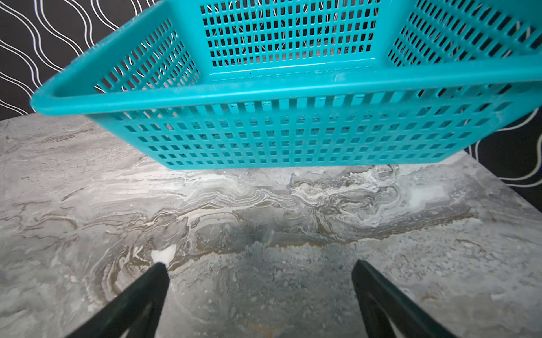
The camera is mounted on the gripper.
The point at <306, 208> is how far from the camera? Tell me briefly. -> Along the camera's viewing axis, the point at <306, 208> is 17 centimetres out.
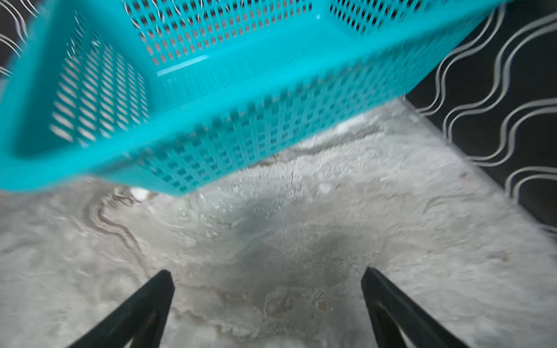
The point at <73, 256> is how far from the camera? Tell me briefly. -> Along the camera's viewing axis, the point at <73, 256> is 17 centimetres out.
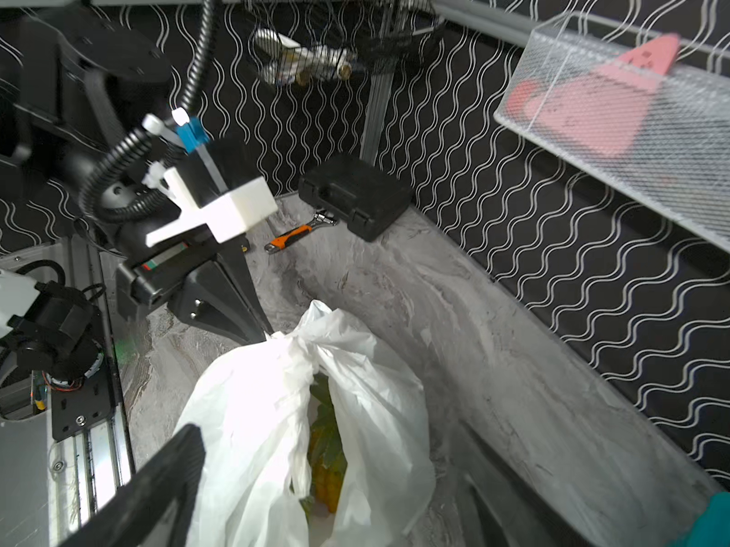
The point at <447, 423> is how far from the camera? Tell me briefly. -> Along the camera's viewing axis, the point at <447, 423> is 50 centimetres out.
